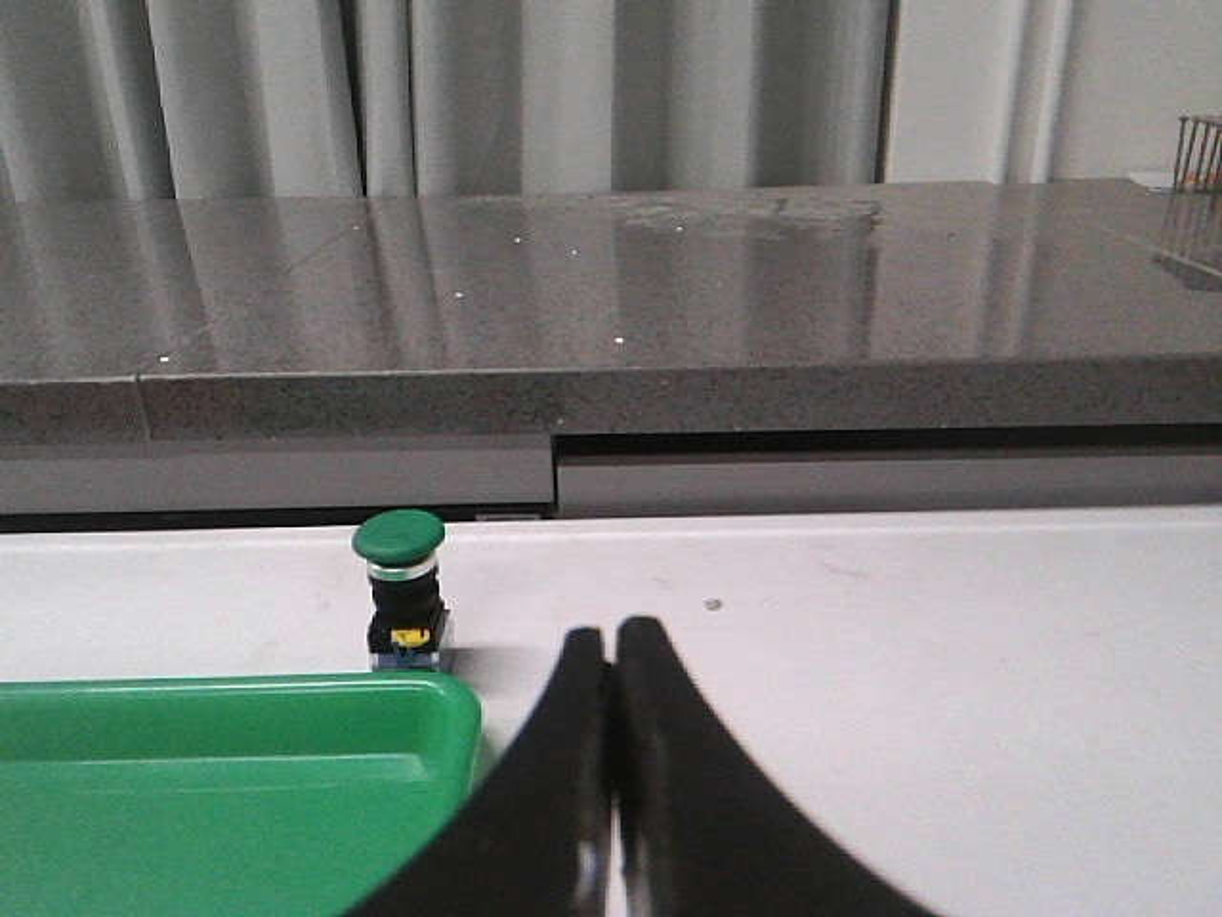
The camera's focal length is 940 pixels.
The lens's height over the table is 27.3 cm.
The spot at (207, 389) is 9.1 cm above the table.
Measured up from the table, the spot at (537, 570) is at 0.0 cm.
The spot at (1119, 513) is 0.0 cm above the table.
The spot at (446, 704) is 2.4 cm above the table.
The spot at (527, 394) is 8.4 cm above the table.
